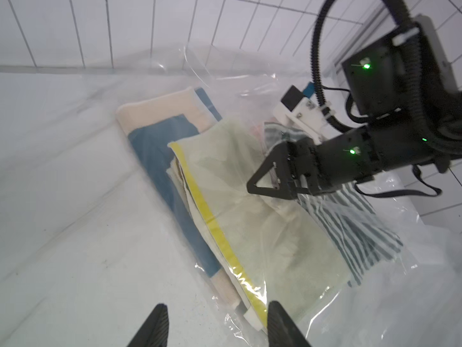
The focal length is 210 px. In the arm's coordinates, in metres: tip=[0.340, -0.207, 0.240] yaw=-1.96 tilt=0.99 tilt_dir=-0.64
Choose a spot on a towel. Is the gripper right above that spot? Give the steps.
Towel: at (286, 264)
Going straight down, the gripper lands at: (149, 307)
Error right in the image ≈ 0.210 m
Error up in the image ≈ 0.056 m
Image right, in the arm's axes = (cos(yaw), sin(yaw)) = (cos(-1.96), sin(-1.96)) = (-0.379, -0.925)
Image up, in the arm's axes = (-sin(yaw), cos(yaw)) = (0.925, -0.379)
Move = error right * image right + error up * image up = 0.210 * (-0.379, -0.925) + 0.056 * (0.925, -0.379) = (-0.028, -0.215) m
Target = tip + move = (0.340, -0.207) + (-0.028, -0.215) = (0.312, -0.422) m
Length of the move = sqrt((-0.028)^2 + (-0.215)^2) = 0.217 m
Lined up (within 0.02 m)? 0.217 >= 0.02, so no
